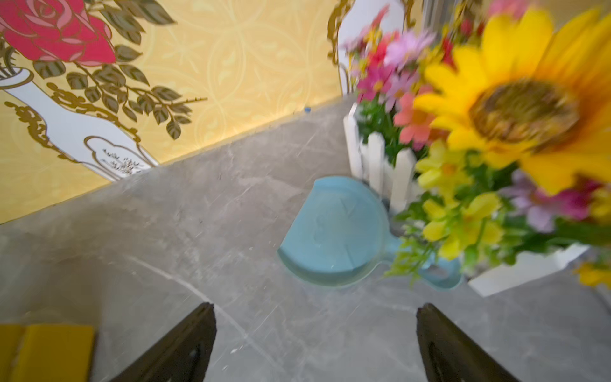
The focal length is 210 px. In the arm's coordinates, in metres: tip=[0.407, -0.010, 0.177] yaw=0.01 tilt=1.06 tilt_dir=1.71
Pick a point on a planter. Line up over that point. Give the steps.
Planter: pixel (380, 158)
Going straight down, the gripper lands at: (347, 332)
Gap right in the picture ≈ 0.057 m
Gap up in the picture ≈ 0.147 m
Picture right, in the arm's axes = (cos(yaw), sin(yaw)) = (cos(0.01), sin(0.01)) = (1.000, 0.010)
Picture up, in the arm's axes = (-sin(yaw), cos(yaw)) = (-0.010, 1.000)
Move = gap right · picture right + gap up · picture up = 0.057 · (1.000, 0.010) + 0.147 · (-0.010, 1.000) = (0.056, 0.148) m
Target = tip + move = (0.407, -0.010) + (0.056, 0.148) = (0.463, 0.138) m
Distance to move = √(0.056² + 0.148²) = 0.158 m
Lined up already (within 0.02 m)? 0.158 ≥ 0.02, so no
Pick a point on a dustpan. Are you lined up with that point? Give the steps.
Dustpan: pixel (333, 231)
Going straight down, the gripper lands at: (347, 332)
Gap right in the picture ≈ -0.009 m
Gap up in the picture ≈ 0.110 m
Picture right, in the arm's axes = (cos(yaw), sin(yaw)) = (cos(0.01), sin(0.01)) = (1.000, 0.010)
Picture up, in the arm's axes = (-sin(yaw), cos(yaw)) = (-0.010, 1.000)
Move = gap right · picture right + gap up · picture up = -0.009 · (1.000, 0.010) + 0.110 · (-0.010, 1.000) = (-0.010, 0.110) m
Target = tip + move = (0.407, -0.010) + (-0.010, 0.110) = (0.397, 0.100) m
Distance to move = √((-0.010)² + 0.110²) = 0.110 m
Lined up (within 0.02 m)? 0.110 ≥ 0.02, so no
